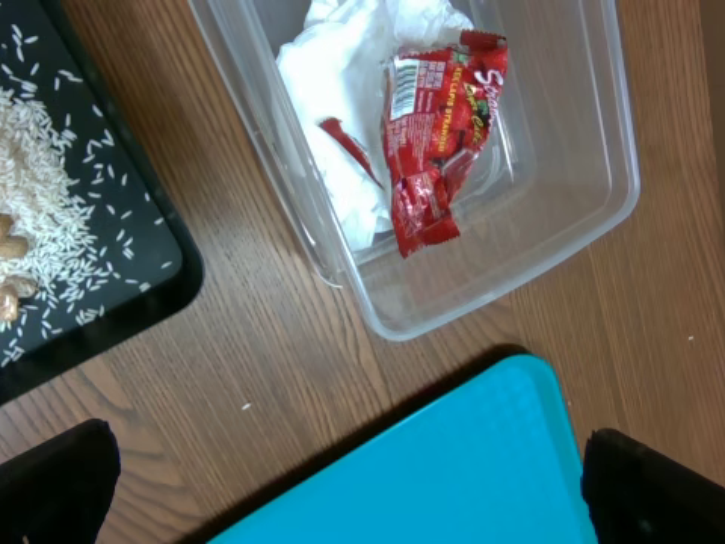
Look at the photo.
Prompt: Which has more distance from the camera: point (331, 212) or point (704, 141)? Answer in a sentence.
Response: It would be point (704, 141).

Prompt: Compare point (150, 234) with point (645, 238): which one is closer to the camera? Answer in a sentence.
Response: The closer one is point (150, 234).

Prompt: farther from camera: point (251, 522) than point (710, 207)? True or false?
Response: False

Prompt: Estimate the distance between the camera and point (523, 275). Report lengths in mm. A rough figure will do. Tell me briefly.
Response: 274 millimetres, roughly.

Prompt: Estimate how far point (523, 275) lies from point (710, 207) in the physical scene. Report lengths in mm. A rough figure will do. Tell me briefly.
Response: roughly 324 millimetres

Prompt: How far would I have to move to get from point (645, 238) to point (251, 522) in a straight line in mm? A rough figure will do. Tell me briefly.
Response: Just about 413 millimetres.

